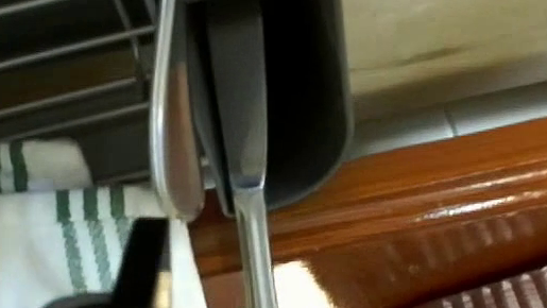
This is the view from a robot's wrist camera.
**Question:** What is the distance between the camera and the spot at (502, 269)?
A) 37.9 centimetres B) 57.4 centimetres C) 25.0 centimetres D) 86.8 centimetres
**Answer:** A

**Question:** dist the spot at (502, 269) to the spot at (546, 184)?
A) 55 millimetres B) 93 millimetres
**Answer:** A

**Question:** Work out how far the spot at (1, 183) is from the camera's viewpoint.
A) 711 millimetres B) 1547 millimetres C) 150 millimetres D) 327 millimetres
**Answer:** D

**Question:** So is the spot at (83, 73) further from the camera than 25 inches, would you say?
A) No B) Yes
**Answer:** A

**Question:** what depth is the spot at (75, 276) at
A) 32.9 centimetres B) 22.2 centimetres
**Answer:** A

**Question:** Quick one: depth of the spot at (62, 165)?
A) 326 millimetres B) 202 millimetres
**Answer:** A

